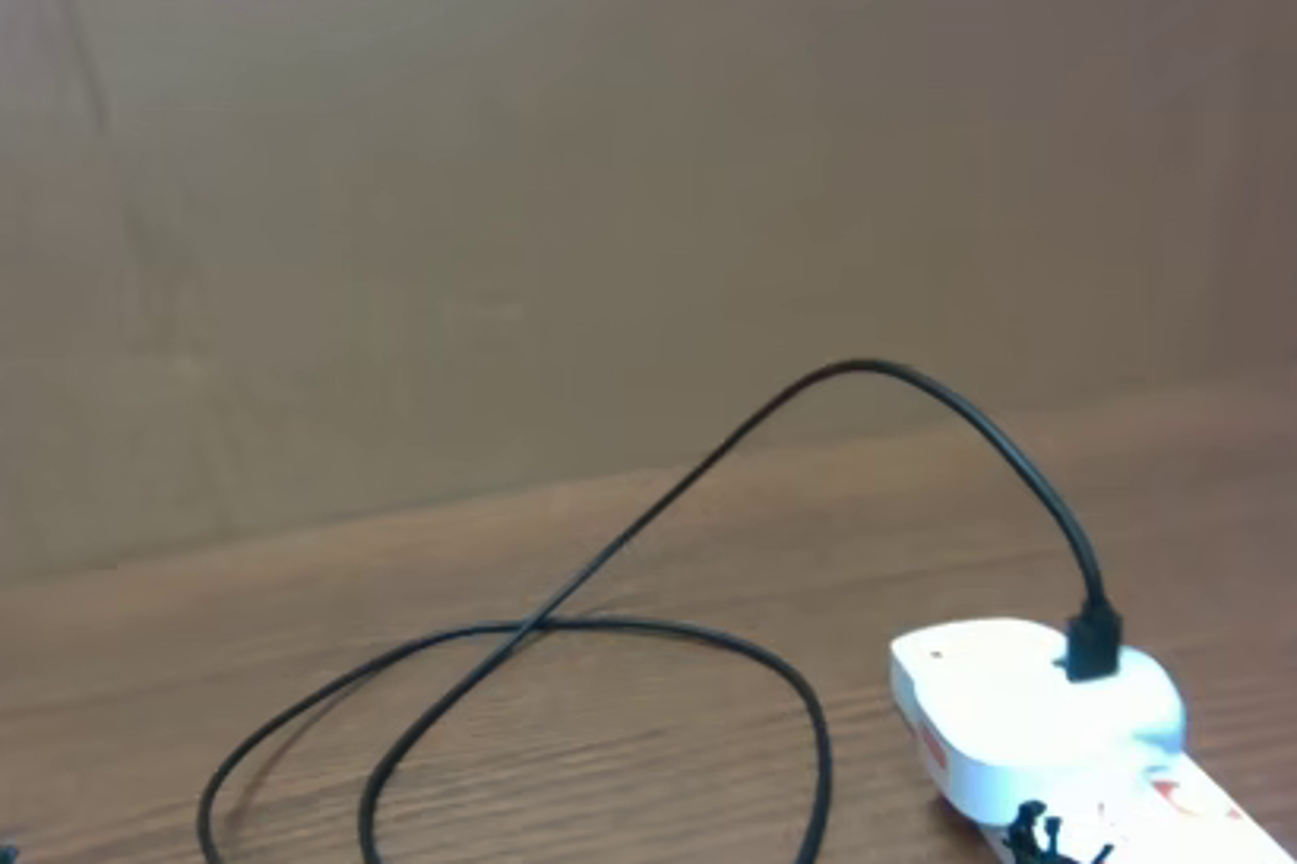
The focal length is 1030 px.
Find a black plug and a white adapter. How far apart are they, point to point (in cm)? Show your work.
Black plug: at (1096, 631), depth ~ 29.2 cm
White adapter: at (1032, 735), depth ~ 29.1 cm
Difference across the image ~ 3.5 cm
Depth difference = 29.2 - 29.1 = 0.1 cm
Total distance = sqrt(difference across the image**2 + depth difference**2) = sqrt(3.5**2 + 0.1**2) = 3.5 cm
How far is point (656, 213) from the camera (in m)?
0.576
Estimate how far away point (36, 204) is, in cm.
57.4
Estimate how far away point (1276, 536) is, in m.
0.444
